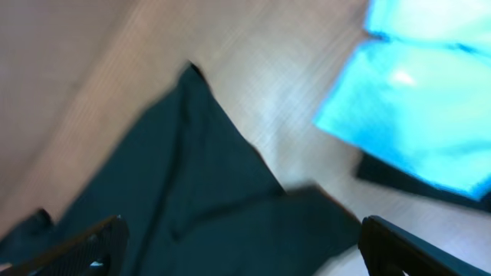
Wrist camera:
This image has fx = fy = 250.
Under 40 centimetres from my fingertips to the black cloth at (185, 180)? Reply YES or NO.
YES
